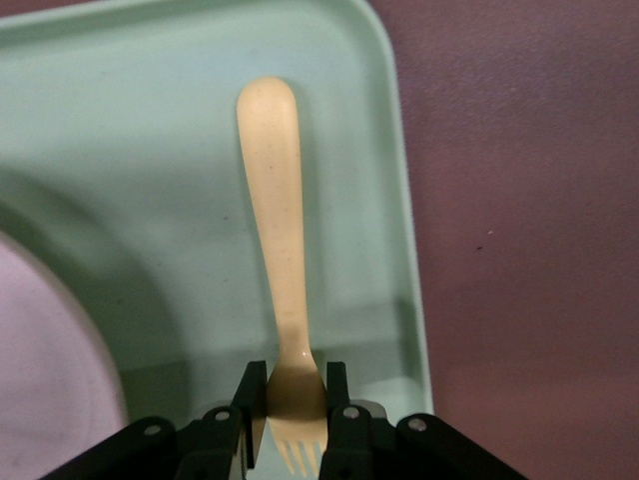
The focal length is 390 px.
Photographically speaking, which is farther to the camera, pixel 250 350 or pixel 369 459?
pixel 250 350

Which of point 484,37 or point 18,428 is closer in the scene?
point 484,37

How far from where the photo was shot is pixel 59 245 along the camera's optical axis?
5.90 inches

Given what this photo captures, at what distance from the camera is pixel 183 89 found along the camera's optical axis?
0.448 ft

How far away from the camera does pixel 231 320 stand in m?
0.160

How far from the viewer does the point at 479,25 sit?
13.9 centimetres

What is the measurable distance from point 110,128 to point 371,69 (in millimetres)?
96

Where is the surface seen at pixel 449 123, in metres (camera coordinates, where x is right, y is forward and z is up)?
(0.049, 0.147, 0.045)

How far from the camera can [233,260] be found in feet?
0.504

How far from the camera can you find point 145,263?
153 millimetres

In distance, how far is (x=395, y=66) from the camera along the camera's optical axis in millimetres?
141

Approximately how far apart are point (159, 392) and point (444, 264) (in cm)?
13.5

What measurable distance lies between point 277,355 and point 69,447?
10.4cm

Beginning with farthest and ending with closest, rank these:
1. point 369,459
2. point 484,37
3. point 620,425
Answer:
point 620,425, point 484,37, point 369,459

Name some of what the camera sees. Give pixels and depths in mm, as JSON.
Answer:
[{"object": "fork", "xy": [277, 240], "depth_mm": 142}]

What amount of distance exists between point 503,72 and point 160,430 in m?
0.166

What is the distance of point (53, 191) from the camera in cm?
14.4

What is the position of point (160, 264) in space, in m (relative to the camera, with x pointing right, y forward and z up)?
(-0.064, 0.153, -0.009)
